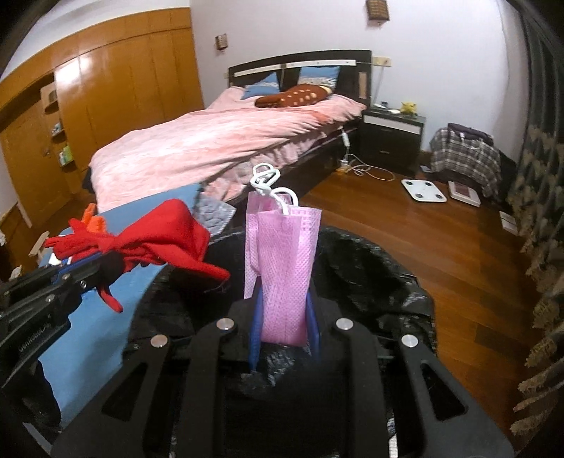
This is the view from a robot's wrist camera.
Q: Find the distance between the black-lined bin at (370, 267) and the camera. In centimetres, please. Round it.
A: 27cm
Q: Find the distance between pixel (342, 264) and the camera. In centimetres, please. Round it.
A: 30cm
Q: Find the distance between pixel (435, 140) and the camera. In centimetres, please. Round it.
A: 125cm
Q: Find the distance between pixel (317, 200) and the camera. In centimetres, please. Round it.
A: 130cm
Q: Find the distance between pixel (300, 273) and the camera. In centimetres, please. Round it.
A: 10cm
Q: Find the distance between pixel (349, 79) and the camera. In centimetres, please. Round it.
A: 151cm
